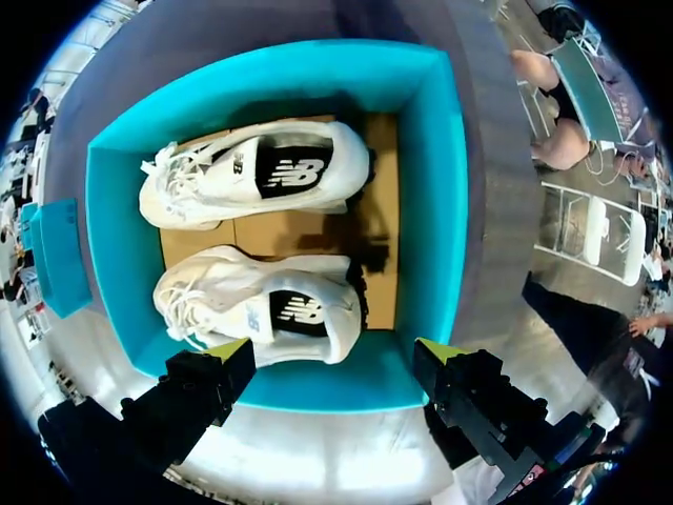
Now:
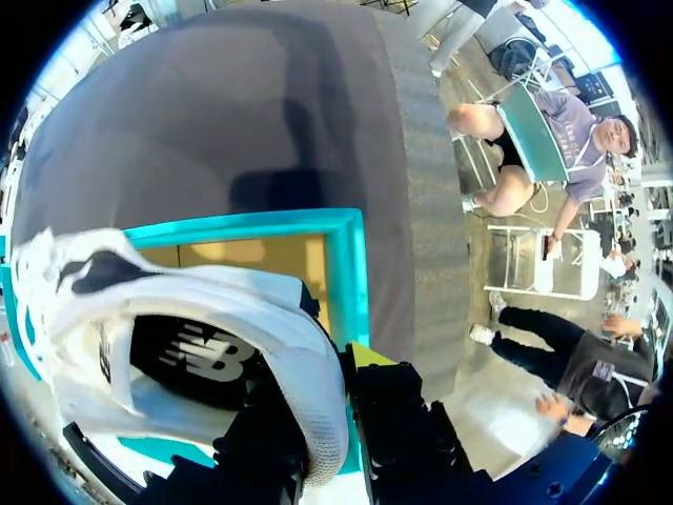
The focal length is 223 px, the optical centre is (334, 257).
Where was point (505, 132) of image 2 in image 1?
[560, 83]
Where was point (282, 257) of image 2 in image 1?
hidden
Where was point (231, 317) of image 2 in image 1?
moved
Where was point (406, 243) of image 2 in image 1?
[476, 141]
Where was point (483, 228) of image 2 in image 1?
[537, 183]
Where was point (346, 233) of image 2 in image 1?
[428, 71]
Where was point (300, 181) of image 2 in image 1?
hidden
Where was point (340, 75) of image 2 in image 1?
out of view
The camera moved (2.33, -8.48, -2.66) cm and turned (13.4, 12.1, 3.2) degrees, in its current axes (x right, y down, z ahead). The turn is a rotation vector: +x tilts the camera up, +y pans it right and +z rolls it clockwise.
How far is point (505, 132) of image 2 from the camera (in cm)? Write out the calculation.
Same point in image 1: (560, 83)
Lens distortion: too large to triangulate
Depth by eye ≈ 61.7 cm
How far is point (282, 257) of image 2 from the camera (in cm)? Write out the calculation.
Same point in image 1: hidden, so can't triangulate
Depth by eye ≈ 28.3 cm
